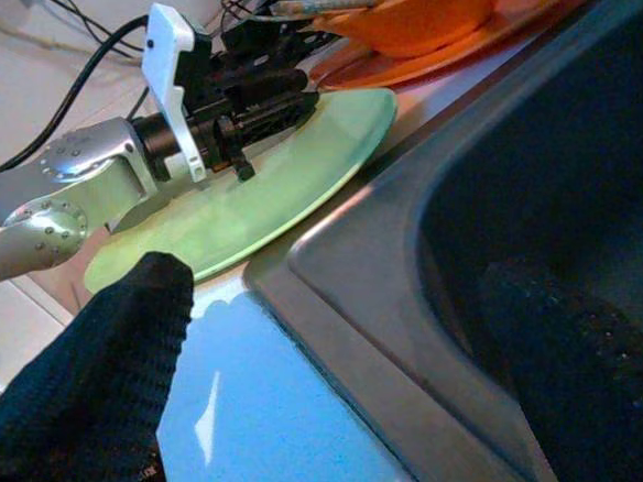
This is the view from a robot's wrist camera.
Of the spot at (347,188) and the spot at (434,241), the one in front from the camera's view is the spot at (434,241).
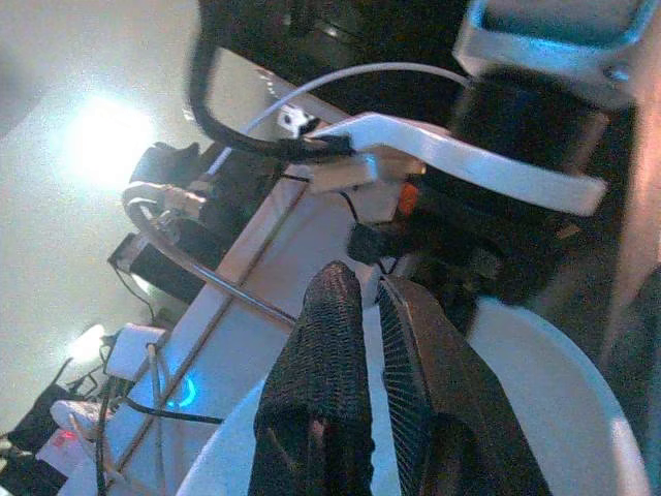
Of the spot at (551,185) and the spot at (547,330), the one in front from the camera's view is the spot at (551,185).
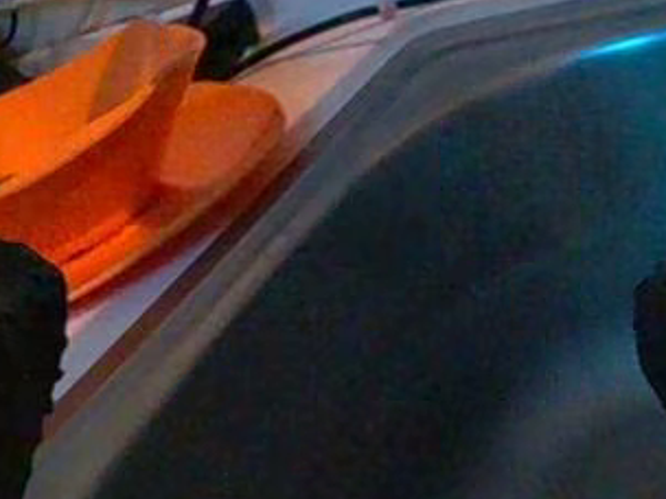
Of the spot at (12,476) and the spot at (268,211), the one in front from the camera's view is the spot at (12,476).
